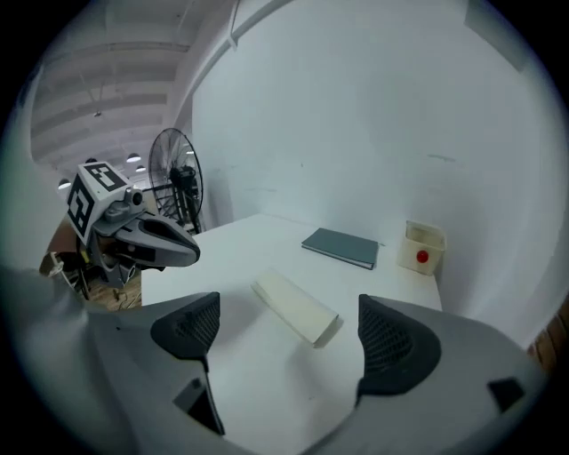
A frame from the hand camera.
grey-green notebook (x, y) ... 340,248
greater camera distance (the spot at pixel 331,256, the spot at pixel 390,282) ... spot at pixel 331,256
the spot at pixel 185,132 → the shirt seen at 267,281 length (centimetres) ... No shirt in this image
